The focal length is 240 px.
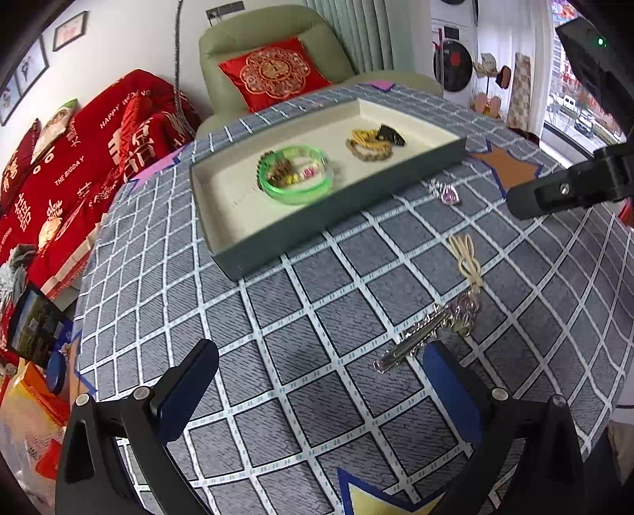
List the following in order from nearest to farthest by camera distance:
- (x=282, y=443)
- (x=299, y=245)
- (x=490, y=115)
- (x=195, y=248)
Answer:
1. (x=282, y=443)
2. (x=299, y=245)
3. (x=195, y=248)
4. (x=490, y=115)

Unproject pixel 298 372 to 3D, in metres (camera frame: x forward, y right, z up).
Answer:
(0.139, -0.013, -0.061)

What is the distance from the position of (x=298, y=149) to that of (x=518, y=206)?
0.762 feet

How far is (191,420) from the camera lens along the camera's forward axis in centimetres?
12.7

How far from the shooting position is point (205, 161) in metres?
0.285

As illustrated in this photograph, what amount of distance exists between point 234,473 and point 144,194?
17.05 inches

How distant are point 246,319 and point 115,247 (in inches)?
11.06

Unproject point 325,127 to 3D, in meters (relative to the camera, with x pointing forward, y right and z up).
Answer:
(0.330, 0.009, 0.222)

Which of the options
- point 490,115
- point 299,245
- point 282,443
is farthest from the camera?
point 490,115

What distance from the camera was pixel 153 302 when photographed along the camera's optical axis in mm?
191

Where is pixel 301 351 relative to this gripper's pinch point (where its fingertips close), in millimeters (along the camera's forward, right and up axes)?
(16, -11, -15)

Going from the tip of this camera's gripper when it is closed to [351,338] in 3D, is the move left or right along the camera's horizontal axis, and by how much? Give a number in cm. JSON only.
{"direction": "right", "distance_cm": 2.0}

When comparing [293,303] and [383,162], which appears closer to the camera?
[293,303]

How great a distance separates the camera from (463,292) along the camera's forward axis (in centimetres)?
14.8

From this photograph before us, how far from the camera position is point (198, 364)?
0.274 feet

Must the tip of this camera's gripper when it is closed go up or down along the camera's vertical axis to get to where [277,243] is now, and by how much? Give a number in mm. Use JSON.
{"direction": "up", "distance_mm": 56}

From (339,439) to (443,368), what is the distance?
72 millimetres

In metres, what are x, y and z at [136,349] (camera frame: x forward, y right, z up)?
(0.164, -0.163, -0.069)

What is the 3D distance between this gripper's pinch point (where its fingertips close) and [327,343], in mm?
20

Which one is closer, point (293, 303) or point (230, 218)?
point (293, 303)

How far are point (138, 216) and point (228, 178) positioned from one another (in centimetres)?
17.3

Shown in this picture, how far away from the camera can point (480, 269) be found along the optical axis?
0.507 ft

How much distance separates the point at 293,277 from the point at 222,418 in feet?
0.367

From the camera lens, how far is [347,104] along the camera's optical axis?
32.5 cm

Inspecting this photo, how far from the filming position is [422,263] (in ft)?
0.549

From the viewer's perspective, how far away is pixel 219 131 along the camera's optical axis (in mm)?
442

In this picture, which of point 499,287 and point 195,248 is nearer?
point 499,287
